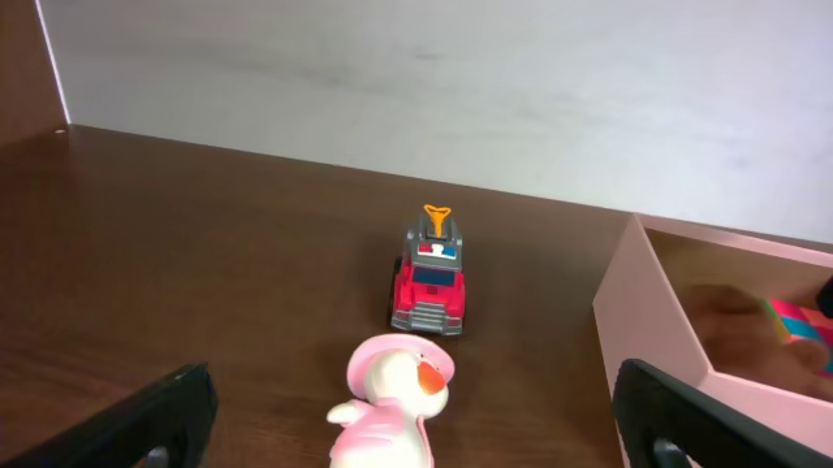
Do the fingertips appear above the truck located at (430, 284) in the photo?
no
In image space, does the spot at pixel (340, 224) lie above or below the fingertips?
above
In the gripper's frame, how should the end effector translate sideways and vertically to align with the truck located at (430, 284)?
0.010 m right / 0.104 m down
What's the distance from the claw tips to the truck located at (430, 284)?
approximately 0.229 m
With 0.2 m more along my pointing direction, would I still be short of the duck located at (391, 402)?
no
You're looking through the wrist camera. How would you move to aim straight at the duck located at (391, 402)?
0.014 m left / 0.112 m down
